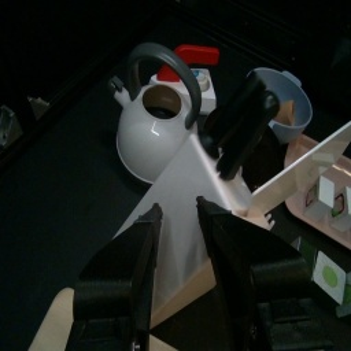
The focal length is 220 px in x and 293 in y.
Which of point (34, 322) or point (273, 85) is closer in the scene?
point (34, 322)

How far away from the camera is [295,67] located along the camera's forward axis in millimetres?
477

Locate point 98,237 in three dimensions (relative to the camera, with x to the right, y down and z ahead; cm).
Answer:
(-9.6, 5.7, 26.5)

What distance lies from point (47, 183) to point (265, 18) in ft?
1.968

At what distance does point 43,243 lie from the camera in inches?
9.91

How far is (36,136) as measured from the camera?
313 millimetres

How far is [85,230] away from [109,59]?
10.31 inches

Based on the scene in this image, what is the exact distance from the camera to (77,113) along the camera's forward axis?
1.143 ft

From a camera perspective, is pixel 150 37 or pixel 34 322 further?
pixel 150 37

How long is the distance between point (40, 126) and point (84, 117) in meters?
0.063

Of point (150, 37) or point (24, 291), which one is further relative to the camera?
point (150, 37)

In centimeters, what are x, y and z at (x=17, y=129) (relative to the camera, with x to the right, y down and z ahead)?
(-21.8, -4.9, 29.2)

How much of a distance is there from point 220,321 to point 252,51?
0.447 m

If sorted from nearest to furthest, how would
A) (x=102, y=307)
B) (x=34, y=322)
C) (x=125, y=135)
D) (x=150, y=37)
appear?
(x=102, y=307) < (x=34, y=322) < (x=125, y=135) < (x=150, y=37)

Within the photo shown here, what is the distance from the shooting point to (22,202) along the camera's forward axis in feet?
0.883

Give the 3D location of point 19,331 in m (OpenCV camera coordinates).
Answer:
(-0.155, 0.115, 0.212)

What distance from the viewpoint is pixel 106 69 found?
0.408 m

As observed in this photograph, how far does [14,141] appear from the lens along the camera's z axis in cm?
29.3

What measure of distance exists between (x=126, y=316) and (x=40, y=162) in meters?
0.291

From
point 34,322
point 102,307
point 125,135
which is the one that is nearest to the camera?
point 102,307

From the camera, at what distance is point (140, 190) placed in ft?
0.999

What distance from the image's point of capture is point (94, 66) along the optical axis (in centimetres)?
38.4

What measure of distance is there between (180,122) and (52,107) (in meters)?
0.205
